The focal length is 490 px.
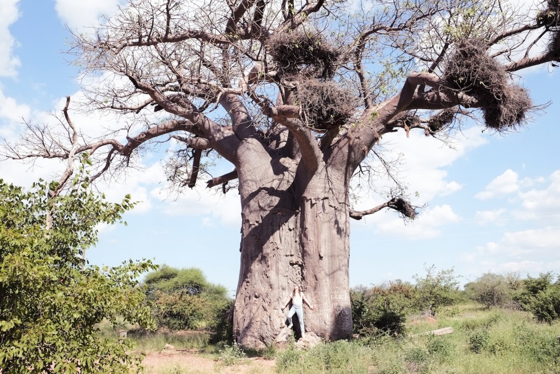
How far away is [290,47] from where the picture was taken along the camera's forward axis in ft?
24.1

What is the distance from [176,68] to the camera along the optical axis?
8430mm

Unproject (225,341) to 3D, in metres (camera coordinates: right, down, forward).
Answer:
(-1.07, 3.02, 9.67)

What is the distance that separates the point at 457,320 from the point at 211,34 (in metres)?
8.84

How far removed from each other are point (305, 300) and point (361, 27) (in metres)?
5.11

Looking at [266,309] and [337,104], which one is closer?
[337,104]

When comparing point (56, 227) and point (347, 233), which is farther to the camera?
point (347, 233)

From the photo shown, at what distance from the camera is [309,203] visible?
8.83 m

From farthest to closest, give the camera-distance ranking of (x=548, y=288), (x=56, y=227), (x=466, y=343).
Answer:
(x=548, y=288) > (x=466, y=343) > (x=56, y=227)

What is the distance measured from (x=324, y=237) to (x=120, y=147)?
4526mm

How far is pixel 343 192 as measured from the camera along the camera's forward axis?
9.07 metres

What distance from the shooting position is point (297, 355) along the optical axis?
7.02 metres

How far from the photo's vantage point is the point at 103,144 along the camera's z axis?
9.88 meters

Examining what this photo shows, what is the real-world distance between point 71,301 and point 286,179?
19.9 feet

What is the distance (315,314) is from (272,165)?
9.48 feet

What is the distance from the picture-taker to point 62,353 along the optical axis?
3.66m

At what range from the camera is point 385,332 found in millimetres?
9039

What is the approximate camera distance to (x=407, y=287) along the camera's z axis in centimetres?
1633

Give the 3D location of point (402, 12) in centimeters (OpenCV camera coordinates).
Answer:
(230, -326, 923)

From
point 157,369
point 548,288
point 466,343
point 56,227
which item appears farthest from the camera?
point 548,288

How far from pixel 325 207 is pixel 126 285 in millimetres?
5188

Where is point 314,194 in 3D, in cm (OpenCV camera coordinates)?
(61, 14, 881)

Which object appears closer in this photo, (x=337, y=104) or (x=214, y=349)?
(x=337, y=104)
